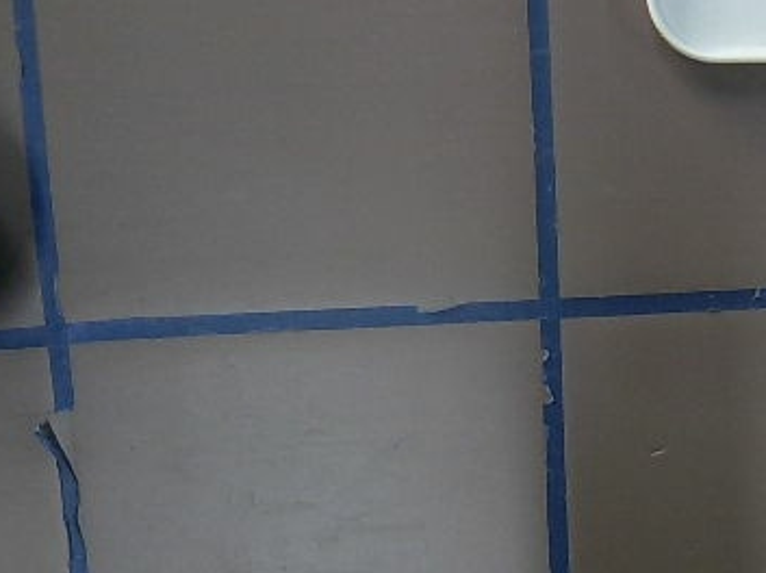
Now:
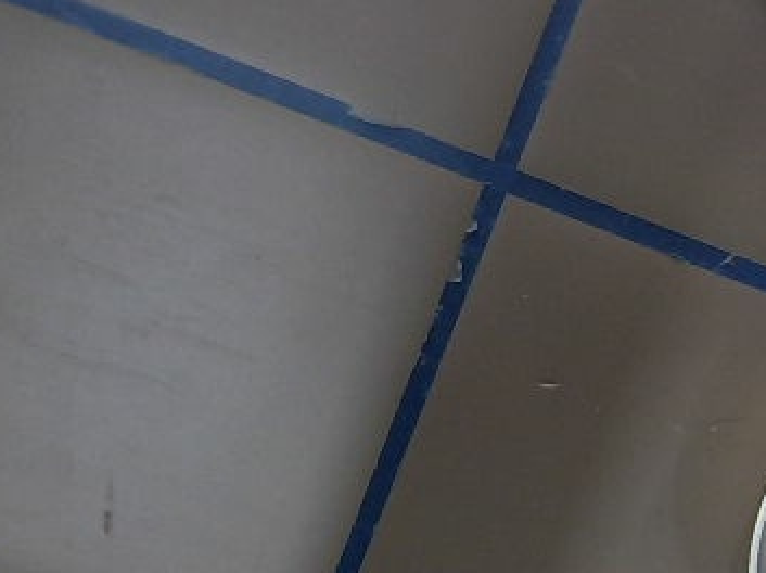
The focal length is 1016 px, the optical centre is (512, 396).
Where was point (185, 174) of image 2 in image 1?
[319, 408]
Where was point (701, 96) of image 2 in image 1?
[677, 181]
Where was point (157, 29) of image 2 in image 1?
[260, 312]
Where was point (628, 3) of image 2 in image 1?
[590, 140]
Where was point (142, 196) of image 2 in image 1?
[294, 437]
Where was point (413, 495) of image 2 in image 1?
out of view
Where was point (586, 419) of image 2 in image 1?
[701, 467]
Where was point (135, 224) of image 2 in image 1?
[297, 460]
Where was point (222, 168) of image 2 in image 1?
[343, 391]
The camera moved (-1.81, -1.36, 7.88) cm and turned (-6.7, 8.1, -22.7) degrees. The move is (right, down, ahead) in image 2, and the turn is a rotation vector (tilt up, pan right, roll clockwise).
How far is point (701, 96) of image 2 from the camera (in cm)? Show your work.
Match in image 1: (677, 181)
Lens distortion: small
With the camera's turn undone = (677, 181) rotated by (6.7, -8.1, 22.7) degrees = (632, 115)
Parallax in x = 632 − 701 = -69 px
Pixels from centre = 632 − 512 = 120 px
Depth = (focal length × move right − pixels from centre × move ahead) / parallax = (1016 × (-1.81) − 120 × 7.88) / (-69) = (-1838.96 − 945.6) / (-69) = -2784.56 / (-69) = 40.4 cm
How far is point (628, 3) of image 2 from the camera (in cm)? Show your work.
Match in image 1: (590, 140)
Lens distortion: small
With the camera's turn undone = (590, 140) rotated by (6.7, -8.1, 22.7) degrees = (569, 38)
Parallax in x = 569 − 628 = -59 px
Pixels from centre = 569 − 512 = 57 px
Depth = (focal length × move right − pixels from centre × move ahead) / parallax = (1016 × (-1.81) − 57 × 7.88) / (-59) = (-1838.96 − 449.16) / (-59) = -2288.12 / (-59) = 38.8 cm
